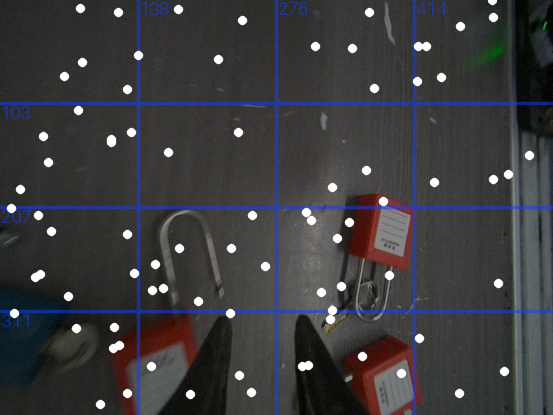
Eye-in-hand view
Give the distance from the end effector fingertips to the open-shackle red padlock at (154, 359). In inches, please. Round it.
The fingertips are 3 in from the open-shackle red padlock at (154, 359).
